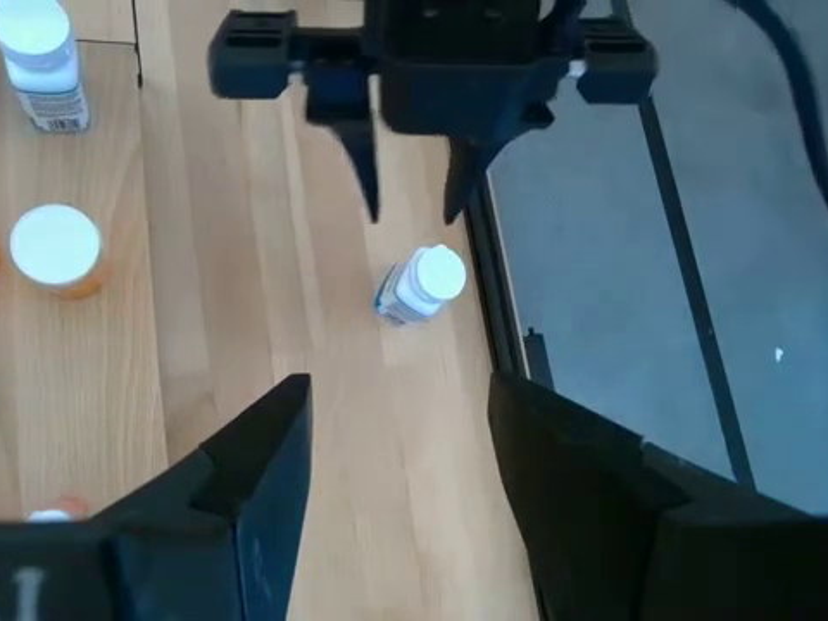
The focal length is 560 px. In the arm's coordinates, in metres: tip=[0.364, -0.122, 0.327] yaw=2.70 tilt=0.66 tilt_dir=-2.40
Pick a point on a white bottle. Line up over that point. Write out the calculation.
White bottle: at (18, 35)
Where the gripper would land: (240, 435)
Offset right in the image ≈ -0.140 m
Offset up in the image ≈ 0.207 m
Image right, in the arm's axes = (cos(yaw), sin(yaw)) = (cos(2.70), sin(2.70)) = (-0.904, 0.427)
Image up, in the arm's axes = (-sin(yaw), cos(yaw)) = (-0.427, -0.904)
Move = offset right × image right + offset up × image up = -0.140 × (-0.904, 0.427) + 0.207 × (-0.427, -0.904) = (0.038, -0.247) m
Target = tip + move = (0.364, -0.122) + (0.038, -0.247) = (0.402, -0.369) m
Distance to move = √(0.038² + (-0.247)²) = 0.250 m
Already lined up (within 0.02 m)? 0.250 ≥ 0.02, so no
